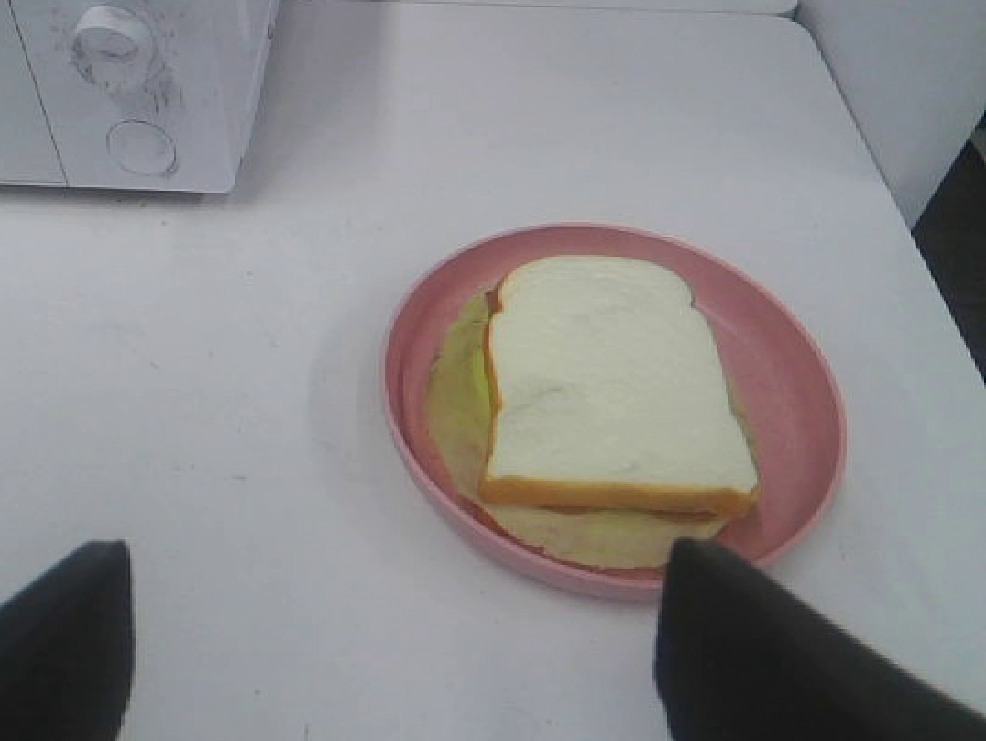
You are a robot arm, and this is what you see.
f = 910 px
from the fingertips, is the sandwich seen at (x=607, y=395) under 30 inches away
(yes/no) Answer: Yes.
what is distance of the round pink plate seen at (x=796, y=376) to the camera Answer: Approx. 17.5 inches.
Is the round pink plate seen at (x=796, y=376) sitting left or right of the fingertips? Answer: Right.
